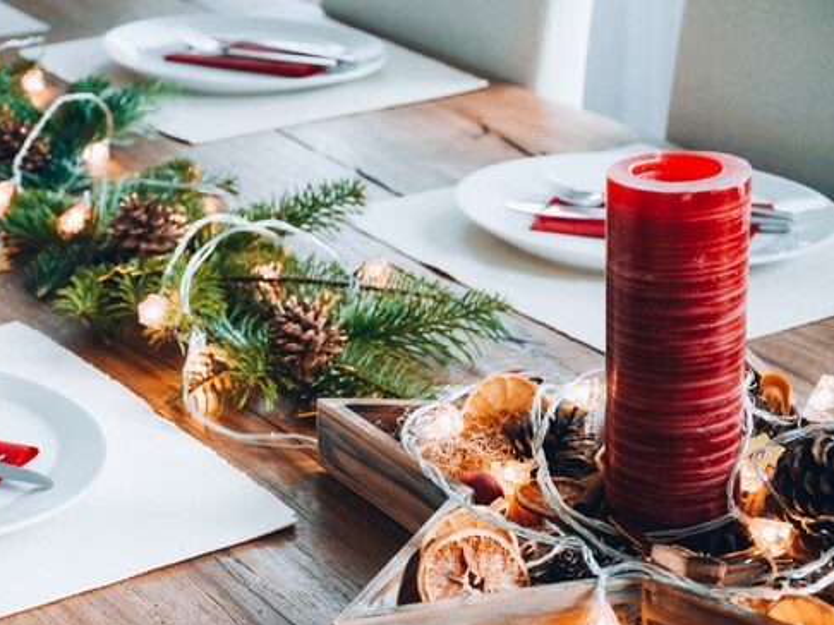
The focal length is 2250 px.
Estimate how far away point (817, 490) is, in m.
1.208
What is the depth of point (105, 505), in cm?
136.9
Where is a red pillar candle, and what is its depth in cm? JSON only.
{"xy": [675, 335], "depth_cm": 117.8}
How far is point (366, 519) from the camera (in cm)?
135.3
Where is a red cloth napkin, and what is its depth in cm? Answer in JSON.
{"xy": [587, 224], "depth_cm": 168.6}
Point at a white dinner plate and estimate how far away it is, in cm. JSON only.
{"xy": [591, 175], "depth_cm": 180.9}
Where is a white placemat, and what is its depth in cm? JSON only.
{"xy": [273, 109], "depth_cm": 208.6}
